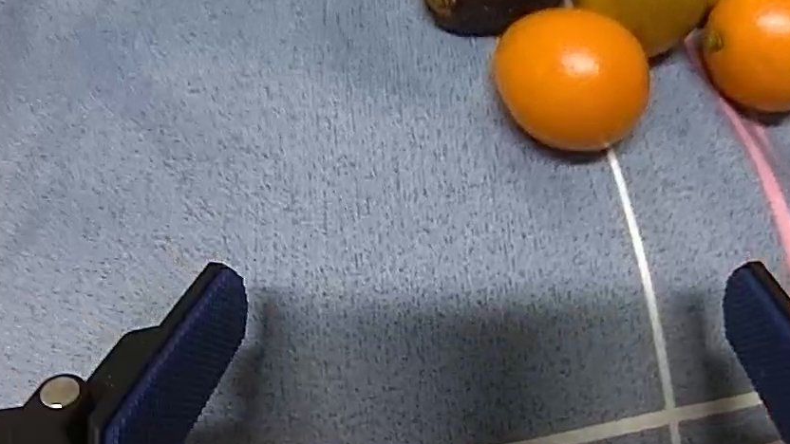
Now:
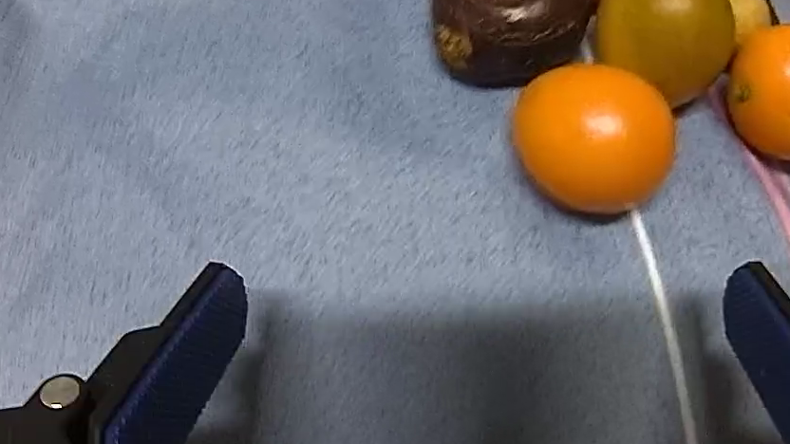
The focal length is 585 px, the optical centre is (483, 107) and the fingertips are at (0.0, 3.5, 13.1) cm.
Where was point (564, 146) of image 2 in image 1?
[542, 85]
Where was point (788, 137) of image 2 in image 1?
[762, 86]
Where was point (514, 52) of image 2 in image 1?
[496, 0]
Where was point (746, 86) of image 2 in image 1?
[720, 35]
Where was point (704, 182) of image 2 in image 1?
[679, 128]
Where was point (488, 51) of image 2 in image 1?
out of view
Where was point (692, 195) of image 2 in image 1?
[668, 140]
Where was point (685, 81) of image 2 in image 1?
[659, 28]
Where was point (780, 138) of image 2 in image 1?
[754, 88]
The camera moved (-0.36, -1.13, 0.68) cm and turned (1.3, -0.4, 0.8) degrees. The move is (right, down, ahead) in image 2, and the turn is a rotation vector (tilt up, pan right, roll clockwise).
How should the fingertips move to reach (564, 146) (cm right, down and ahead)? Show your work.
In image 1: (542, 85)
Lens distortion: small
Without the rotation = (542, 85) rotated by (-1.3, 0.4, -0.8) degrees = (546, 97)
Parallax in y = 97 - 146 = -49 px
Pixels from centre = 97 - 107 = -10 px
Depth = (focal length × move down - pixels from centre × move ahead) / parallax = (585 × (-1.13) - (-10) × 0.68) / (-49) = (-661.05 - (-6.8)) / (-49) = -654.25 / (-49) = 13.4 cm
Right of the camera = (x - centre x) × depth / focal length = (564 - 483) × 13.4 / 585 = 1.9 cm
Down from the camera = (y - centre y) × depth / focal length = (146 - 107) × 13.4 / 585 = 0.9 cm
Offset = (right, down, depth) - fingertips = (1.9, 0.9, 13.4) - (0.0, 3.5, 13.1) = (1.9, -2.6, 0.3) cm
Between the fingers? no
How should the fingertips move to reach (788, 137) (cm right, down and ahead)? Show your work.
In image 1: (762, 86)
Lens distortion: too large to triangulate
Estimated depth ≈ 13.7 cm
Right of the camera ≈ 7.9 cm
Down from the camera ≈ 0.8 cm
Offset = (right, down, depth) - fingertips = (7.9, 0.8, 13.7) - (0.0, 3.5, 13.1) = (7.9, -2.7, 0.6) cm
Between the fingers? no
